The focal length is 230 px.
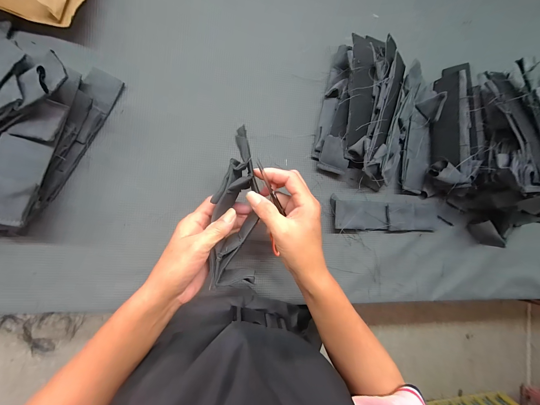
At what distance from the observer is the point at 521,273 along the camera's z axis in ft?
1.561

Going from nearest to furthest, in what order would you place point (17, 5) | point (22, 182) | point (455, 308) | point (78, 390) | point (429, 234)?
1. point (78, 390)
2. point (22, 182)
3. point (17, 5)
4. point (429, 234)
5. point (455, 308)

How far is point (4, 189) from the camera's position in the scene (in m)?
0.242

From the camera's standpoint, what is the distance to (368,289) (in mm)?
394

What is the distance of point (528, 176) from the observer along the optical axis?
0.315 meters

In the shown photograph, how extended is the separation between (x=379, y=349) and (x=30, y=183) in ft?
1.439

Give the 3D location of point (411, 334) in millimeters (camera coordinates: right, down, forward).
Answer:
(820, 768, 1321)

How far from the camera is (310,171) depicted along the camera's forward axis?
0.374m

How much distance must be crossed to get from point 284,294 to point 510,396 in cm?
203.4

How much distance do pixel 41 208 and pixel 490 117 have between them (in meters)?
0.708

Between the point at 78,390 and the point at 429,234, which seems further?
the point at 429,234

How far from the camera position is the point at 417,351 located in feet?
4.352

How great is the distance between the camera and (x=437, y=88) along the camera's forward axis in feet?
1.392

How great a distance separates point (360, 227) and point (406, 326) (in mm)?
1340

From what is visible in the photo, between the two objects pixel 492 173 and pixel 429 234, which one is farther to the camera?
pixel 429 234

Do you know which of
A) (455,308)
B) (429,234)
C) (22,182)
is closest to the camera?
(22,182)

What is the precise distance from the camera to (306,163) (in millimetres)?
372

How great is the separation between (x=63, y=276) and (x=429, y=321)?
1687mm

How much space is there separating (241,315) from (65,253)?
0.264 meters

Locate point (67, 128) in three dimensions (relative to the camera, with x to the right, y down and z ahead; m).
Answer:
(-0.255, -0.094, 0.287)

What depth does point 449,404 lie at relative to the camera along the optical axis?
1295mm

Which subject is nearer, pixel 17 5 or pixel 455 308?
pixel 17 5

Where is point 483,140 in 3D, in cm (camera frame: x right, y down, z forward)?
(35.0, -10.3, 37.4)
